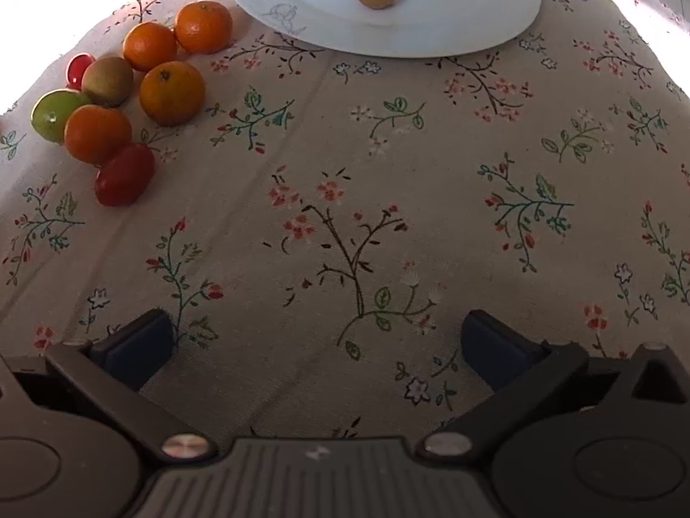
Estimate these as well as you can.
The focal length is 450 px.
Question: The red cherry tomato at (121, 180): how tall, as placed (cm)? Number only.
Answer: 1.6

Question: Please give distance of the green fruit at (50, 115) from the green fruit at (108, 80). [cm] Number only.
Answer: 3.5

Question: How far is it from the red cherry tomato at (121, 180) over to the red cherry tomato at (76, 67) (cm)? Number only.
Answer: 9.5

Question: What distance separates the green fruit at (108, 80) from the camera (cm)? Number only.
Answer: 20.0

